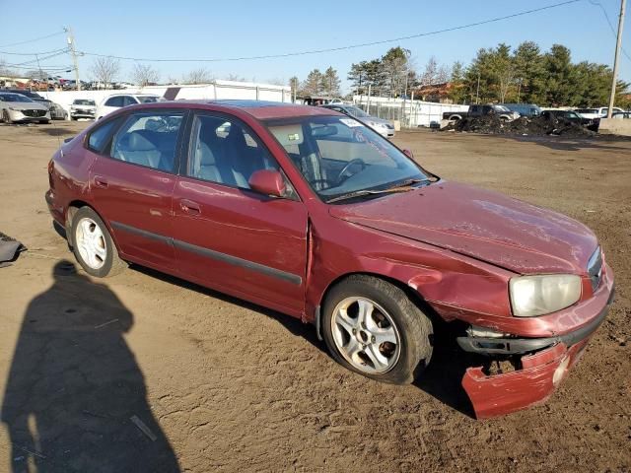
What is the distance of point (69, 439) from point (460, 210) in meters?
2.55

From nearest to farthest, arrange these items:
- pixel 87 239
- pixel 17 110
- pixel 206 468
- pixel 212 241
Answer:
pixel 206 468, pixel 212 241, pixel 87 239, pixel 17 110

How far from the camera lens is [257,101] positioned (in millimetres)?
4164

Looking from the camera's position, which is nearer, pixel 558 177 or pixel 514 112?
pixel 558 177

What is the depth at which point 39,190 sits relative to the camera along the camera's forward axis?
8.85 m

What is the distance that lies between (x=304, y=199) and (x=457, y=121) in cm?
3515

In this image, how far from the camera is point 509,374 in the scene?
251cm

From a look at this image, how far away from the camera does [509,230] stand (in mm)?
2938

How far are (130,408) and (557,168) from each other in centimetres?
1297

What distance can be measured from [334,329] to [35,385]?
181 cm

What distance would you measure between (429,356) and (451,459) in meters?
0.60

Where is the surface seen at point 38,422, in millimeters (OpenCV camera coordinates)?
(-1459, 980, 2650)

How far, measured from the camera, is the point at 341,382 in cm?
306

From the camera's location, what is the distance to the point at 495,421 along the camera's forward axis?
2.71 meters

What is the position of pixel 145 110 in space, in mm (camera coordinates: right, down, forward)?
(-1466, -1084, 4332)

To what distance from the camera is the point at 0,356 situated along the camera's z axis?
329 centimetres

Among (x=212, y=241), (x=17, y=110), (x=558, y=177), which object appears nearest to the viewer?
(x=212, y=241)

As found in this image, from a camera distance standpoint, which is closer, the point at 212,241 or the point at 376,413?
the point at 376,413

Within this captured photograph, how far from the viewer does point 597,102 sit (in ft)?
219

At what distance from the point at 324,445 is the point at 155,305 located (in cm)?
215

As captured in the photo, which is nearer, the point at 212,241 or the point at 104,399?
the point at 104,399

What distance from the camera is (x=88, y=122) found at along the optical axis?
1146 inches

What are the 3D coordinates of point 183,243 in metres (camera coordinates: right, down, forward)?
(-1.00, 0.06, 3.80)
